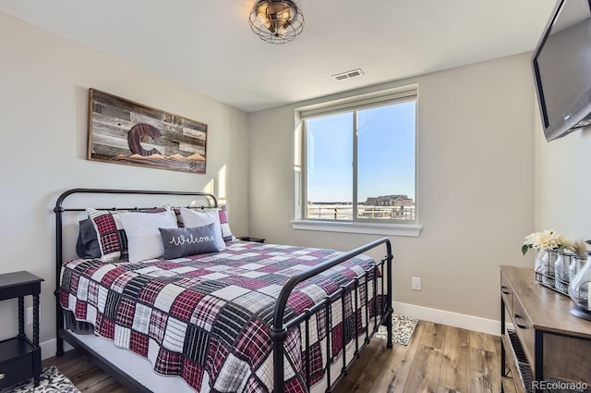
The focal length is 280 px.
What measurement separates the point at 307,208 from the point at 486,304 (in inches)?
84.6

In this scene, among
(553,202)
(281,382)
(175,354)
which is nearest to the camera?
(281,382)

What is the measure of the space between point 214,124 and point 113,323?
2538 millimetres

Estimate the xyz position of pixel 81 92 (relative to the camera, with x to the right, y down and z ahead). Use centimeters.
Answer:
(-177, -86, 236)

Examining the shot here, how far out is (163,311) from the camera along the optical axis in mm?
1420

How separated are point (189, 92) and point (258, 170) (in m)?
1.32

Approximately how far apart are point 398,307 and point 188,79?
10.7 feet

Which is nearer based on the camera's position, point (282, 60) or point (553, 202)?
point (553, 202)

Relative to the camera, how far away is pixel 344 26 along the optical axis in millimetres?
2070

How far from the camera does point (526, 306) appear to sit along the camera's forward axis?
119 cm

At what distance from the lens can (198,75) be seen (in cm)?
291

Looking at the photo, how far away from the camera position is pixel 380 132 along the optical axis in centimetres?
324

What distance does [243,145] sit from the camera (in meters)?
4.04

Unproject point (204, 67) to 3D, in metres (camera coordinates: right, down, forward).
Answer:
(-0.87, -1.24, 2.72)

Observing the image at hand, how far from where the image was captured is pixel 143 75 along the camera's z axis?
2.79 meters

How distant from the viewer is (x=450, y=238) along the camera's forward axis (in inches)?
108

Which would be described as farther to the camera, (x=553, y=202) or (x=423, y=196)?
(x=423, y=196)

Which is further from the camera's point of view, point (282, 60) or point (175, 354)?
point (282, 60)

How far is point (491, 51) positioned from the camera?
2.41 m

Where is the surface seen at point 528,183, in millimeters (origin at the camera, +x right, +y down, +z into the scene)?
(1980, -110, 2420)

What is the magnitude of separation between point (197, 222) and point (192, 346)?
4.88 ft

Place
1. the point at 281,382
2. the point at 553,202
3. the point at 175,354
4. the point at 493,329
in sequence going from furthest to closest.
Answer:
the point at 493,329
the point at 553,202
the point at 175,354
the point at 281,382

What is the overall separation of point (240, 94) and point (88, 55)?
1.49m
